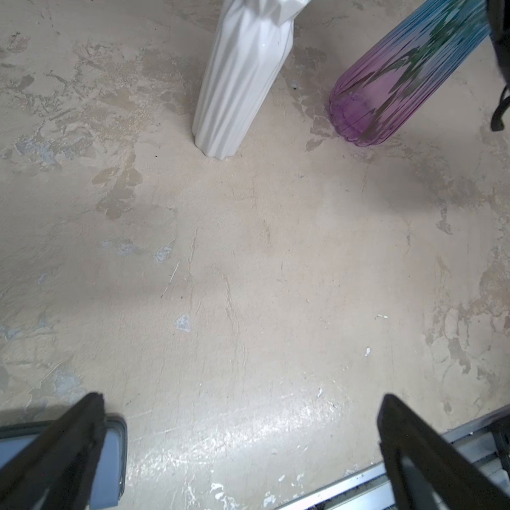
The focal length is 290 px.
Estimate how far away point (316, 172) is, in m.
0.387
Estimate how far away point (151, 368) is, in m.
0.268
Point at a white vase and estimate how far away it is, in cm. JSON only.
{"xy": [253, 34], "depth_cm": 20.3}
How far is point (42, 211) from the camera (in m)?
0.270
